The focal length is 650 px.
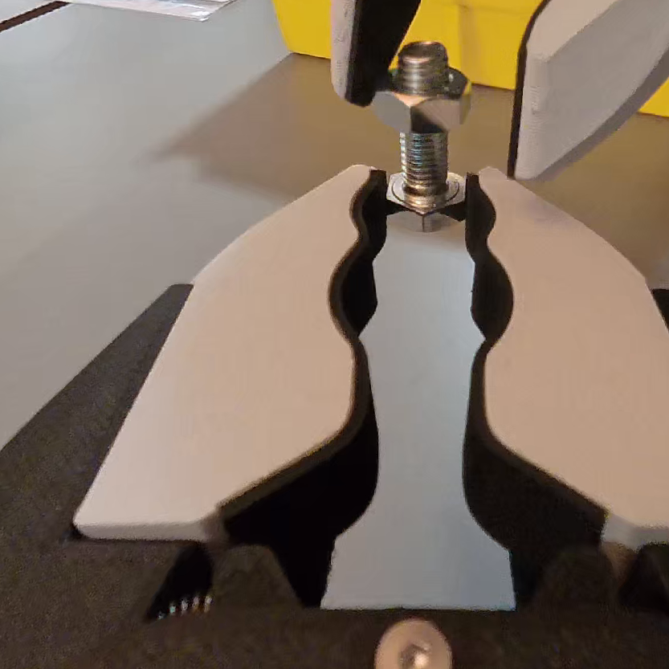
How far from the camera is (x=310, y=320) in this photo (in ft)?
0.299

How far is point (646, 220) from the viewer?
10.61 inches

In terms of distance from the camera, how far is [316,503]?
0.076m

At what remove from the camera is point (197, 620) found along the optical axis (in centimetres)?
6.0

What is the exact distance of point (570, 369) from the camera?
79 millimetres

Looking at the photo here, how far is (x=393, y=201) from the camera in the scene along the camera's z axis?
0.425 ft

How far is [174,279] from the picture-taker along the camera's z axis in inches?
11.29
